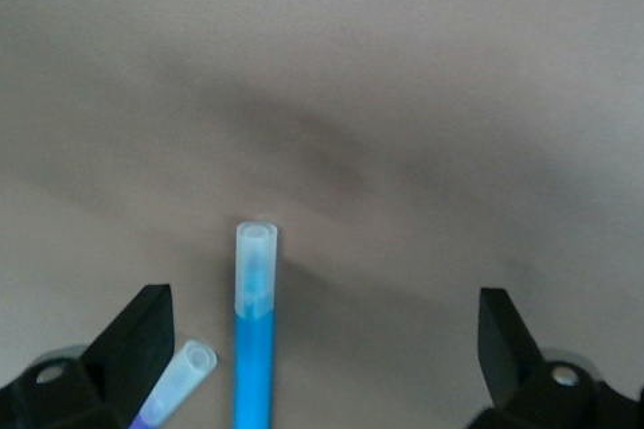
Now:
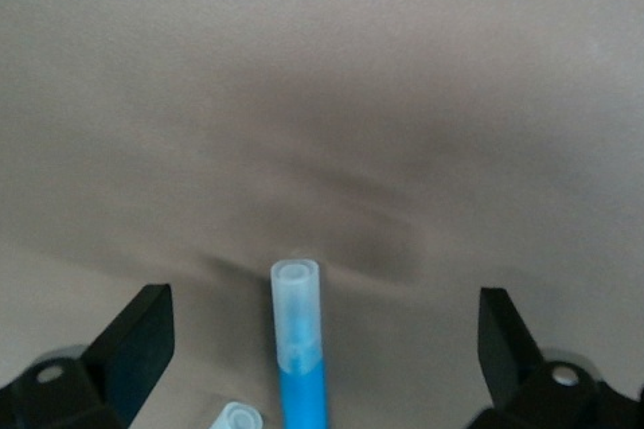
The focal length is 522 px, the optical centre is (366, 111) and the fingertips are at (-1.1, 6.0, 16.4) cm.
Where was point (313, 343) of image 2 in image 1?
[267, 294]
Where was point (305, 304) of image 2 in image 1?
[263, 260]
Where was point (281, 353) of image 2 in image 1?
[238, 299]
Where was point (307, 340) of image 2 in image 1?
[261, 291]
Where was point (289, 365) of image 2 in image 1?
[244, 310]
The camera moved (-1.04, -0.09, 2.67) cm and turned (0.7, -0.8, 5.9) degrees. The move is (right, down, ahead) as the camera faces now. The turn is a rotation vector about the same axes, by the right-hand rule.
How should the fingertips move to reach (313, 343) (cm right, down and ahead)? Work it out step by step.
Same point in image 1: (267, 294)
Lens distortion: small
Without the rotation = (267, 294) rotated by (-0.7, 0.8, -5.9) degrees = (294, 310)
Disparity in y = 310 - 343 = -33 px
Pixels from centre = 310 - 111 = 199 px
Depth = (focal length · move down - pixels from centre · move ahead) / disparity = (522 · (-0.09) - 199 · 2.67) / (-33) = (-46.98 - 531.33) / (-33) = -578.31 / (-33) = 17.5 cm
Right of the camera = (x - centre x) · depth / focal length = (313 - 366) · 17.5 / 522 = -1.8 cm
Down from the camera = (y - centre y) · depth / focal length = (343 - 111) · 17.5 / 522 = 7.8 cm
Offset = (right, down, depth) - fingertips = (-1.8, 7.8, 17.5) - (-1.1, 6.0, 16.4) = (-0.7, 1.8, 1.1) cm
Would closing now pinch that exact spot? no
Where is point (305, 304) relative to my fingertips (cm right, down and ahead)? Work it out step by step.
Same point in image 1: (263, 260)
Lens distortion: small
Without the rotation = (263, 260) rotated by (-0.7, 0.8, -5.9) degrees = (286, 276)
Disparity in y = 276 - 304 = -28 px
Pixels from centre = 276 - 111 = 165 px
Depth = (focal length · move down - pixels from centre · move ahead) / disparity = (522 · (-0.09) - 165 · 2.67) / (-28) = (-46.98 - 440.55) / (-28) = -487.53 / (-28) = 17.4 cm
Right of the camera = (x - centre x) · depth / focal length = (305 - 366) · 17.4 / 522 = -2.0 cm
Down from the camera = (y - centre y) · depth / focal length = (304 - 111) · 17.4 / 522 = 6.4 cm
Offset = (right, down, depth) - fingertips = (-2.0, 6.4, 17.4) - (-1.1, 6.0, 16.4) = (-0.9, 0.4, 1.0) cm
Would closing now pinch that exact spot? maybe
